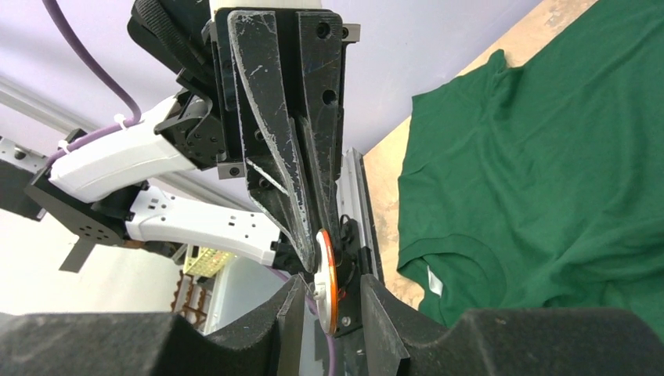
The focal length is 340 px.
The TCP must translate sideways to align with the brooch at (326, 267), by 0.2 centimetres left.
